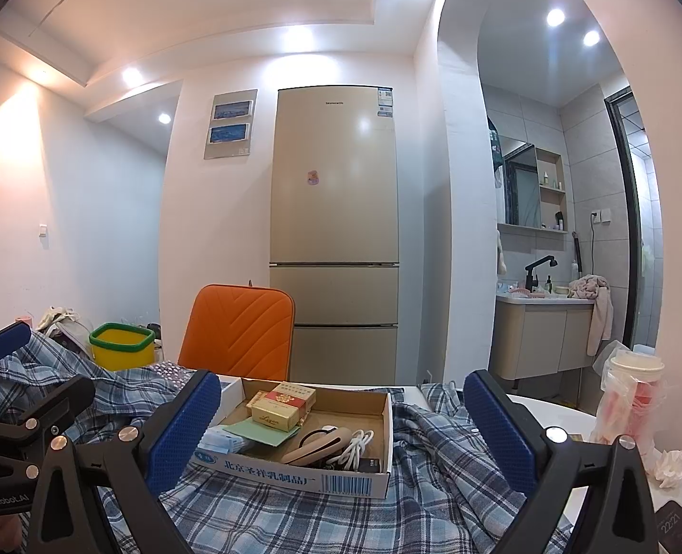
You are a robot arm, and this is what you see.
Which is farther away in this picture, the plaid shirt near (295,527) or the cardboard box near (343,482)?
The cardboard box
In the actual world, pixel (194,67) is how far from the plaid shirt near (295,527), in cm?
255.9 cm
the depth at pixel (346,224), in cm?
115.5 cm
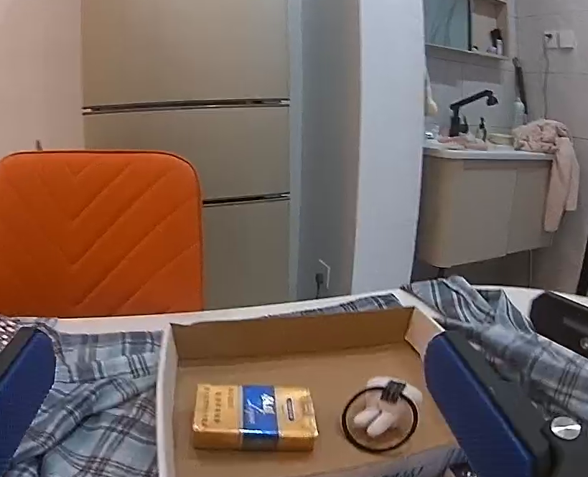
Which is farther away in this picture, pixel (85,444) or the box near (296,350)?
The box near (296,350)
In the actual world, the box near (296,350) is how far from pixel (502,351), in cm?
19.3 cm
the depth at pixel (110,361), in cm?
37.2 cm
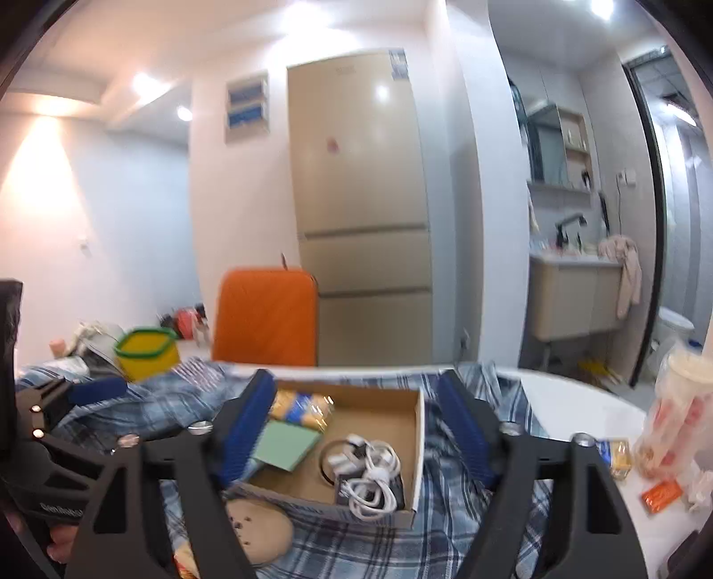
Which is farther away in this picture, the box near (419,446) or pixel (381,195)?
Pixel (381,195)
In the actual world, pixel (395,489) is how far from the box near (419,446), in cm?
5.4 cm
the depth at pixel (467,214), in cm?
124.7 cm
